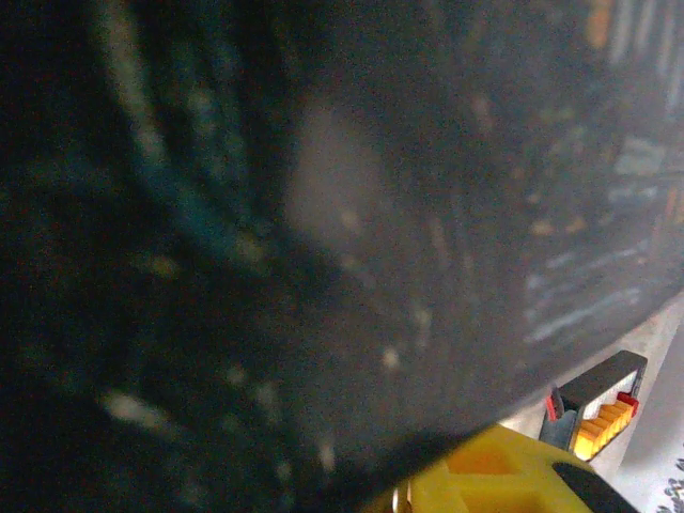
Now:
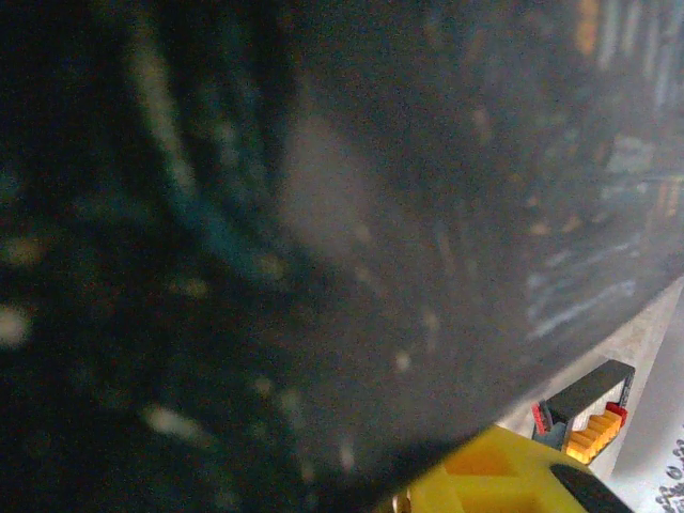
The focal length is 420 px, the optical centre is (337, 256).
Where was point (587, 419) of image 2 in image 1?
[598, 408]
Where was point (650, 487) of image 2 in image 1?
[659, 479]
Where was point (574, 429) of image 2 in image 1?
[585, 417]
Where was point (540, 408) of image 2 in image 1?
[552, 395]
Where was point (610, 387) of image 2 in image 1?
[622, 377]
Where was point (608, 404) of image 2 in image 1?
[620, 394]
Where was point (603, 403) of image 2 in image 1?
[614, 393]
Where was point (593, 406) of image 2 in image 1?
[605, 395]
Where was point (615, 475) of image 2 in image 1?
[624, 465]
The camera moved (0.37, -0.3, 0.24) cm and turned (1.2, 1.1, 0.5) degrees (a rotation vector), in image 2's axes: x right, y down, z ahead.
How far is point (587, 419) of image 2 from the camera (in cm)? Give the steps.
Match in image 1: (598, 408)
Lens distortion: small
Without the rotation = (598, 408) rotated by (-1.2, -1.1, -0.5) degrees = (590, 414)
Shift in y = 414 - 419 = -5 px, too small to triangulate
Depth ≈ 29.8 cm
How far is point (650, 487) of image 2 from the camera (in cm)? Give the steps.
Match in image 1: (659, 479)
Lens distortion: small
Without the rotation = (659, 479) rotated by (-1.2, -1.1, -0.5) degrees = (652, 484)
Shift in y = 484 - 487 = -3 px, too small to triangulate
Depth ≈ 50.9 cm
